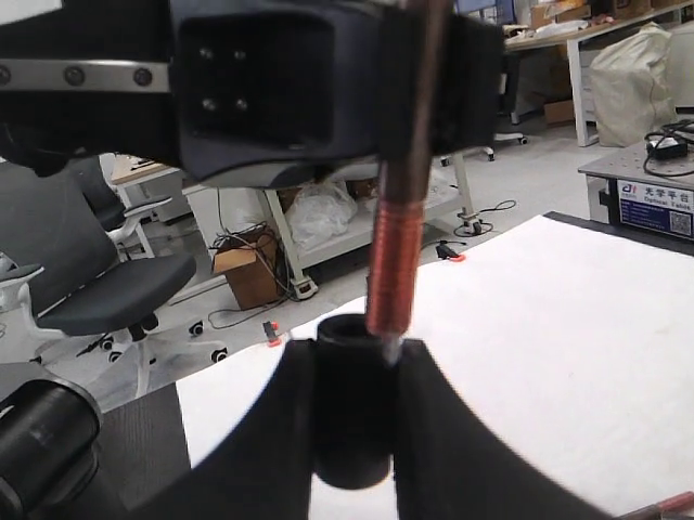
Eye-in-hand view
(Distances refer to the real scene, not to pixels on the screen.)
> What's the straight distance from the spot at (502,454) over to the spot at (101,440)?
25 inches.
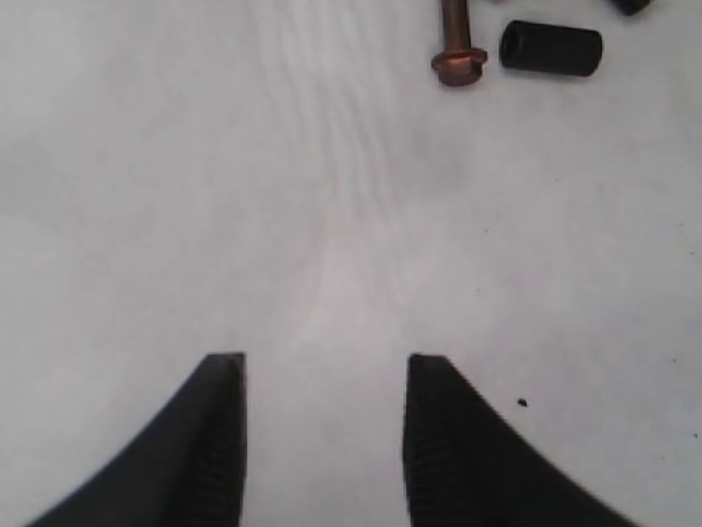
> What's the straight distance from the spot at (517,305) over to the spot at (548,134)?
3 inches.
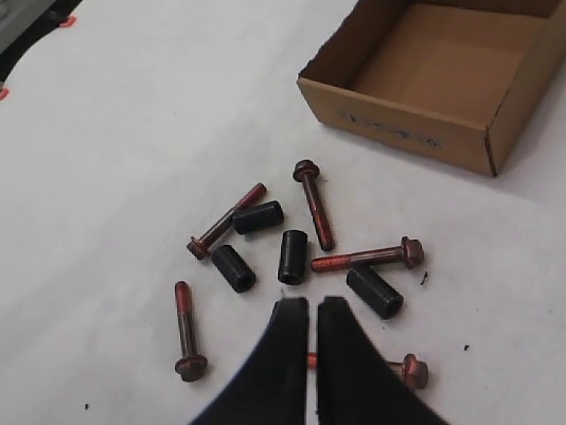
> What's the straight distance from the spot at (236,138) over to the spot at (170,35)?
8 inches.
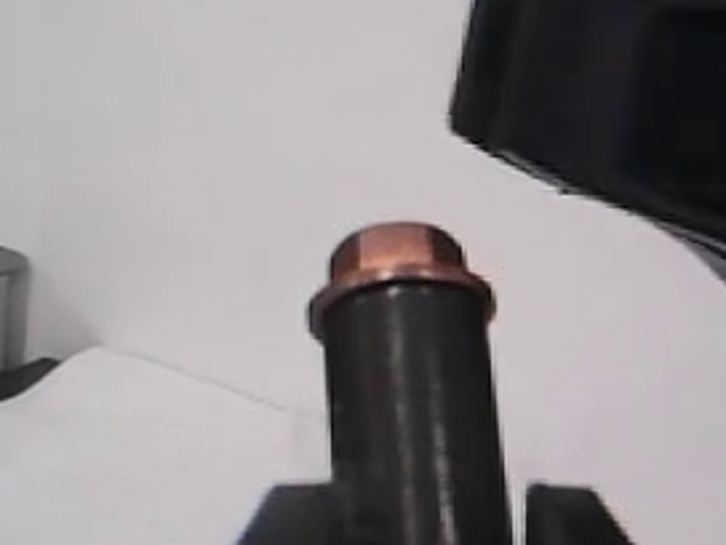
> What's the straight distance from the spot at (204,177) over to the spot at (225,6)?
4 inches.
